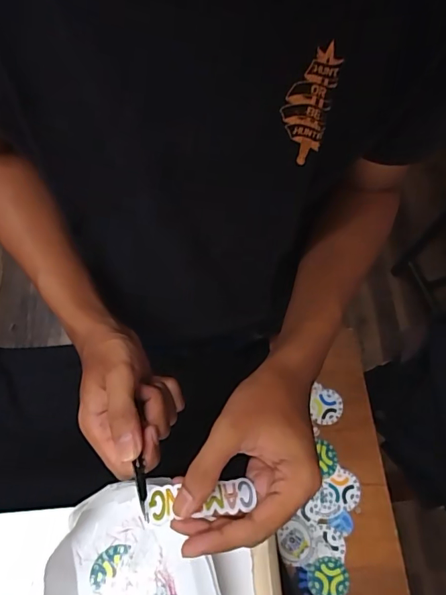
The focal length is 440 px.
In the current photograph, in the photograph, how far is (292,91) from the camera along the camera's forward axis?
26.1 cm

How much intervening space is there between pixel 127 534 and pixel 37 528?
3.89 inches

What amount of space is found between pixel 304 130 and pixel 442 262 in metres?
1.691

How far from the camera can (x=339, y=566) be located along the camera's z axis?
62.5cm

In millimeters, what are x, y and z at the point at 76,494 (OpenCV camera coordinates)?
(-209, 280, 625)

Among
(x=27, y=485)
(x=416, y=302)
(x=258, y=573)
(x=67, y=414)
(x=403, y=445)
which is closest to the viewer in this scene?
(x=258, y=573)

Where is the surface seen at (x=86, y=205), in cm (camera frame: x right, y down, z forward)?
(-11.4, -7.7, 36.5)

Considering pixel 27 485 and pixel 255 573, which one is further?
pixel 27 485

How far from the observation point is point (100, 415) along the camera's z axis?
339 mm

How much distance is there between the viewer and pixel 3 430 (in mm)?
641

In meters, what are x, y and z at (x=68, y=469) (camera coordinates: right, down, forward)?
(-0.226, 0.251, 0.641)

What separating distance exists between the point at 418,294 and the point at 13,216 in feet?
4.716

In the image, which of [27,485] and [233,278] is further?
[27,485]

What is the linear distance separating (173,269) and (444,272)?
1608 millimetres

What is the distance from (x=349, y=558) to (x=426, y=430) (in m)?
0.347

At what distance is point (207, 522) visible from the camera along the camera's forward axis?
0.296 metres

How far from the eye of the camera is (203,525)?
0.295 metres

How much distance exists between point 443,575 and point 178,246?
1519mm

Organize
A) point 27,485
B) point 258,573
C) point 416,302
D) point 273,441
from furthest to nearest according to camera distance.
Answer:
point 416,302 > point 27,485 > point 258,573 > point 273,441

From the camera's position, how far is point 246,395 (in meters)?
0.321

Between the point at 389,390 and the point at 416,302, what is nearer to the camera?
the point at 389,390

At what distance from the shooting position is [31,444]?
0.645 m

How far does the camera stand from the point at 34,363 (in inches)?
27.46
